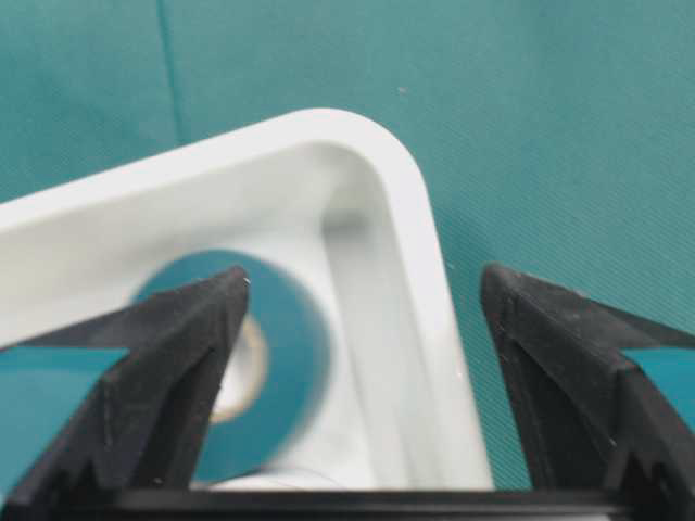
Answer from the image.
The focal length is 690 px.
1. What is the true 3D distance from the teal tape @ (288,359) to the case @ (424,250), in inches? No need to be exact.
Around 2 in.
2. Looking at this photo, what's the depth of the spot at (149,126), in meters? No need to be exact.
Estimated at 0.26 m.
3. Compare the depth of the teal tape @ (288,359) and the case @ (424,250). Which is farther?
The teal tape is deeper.
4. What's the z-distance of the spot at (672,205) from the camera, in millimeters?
Its depth is about 204 mm.
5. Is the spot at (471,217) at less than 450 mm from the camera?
Yes.
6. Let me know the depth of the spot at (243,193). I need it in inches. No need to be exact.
Somewhere near 8 in.
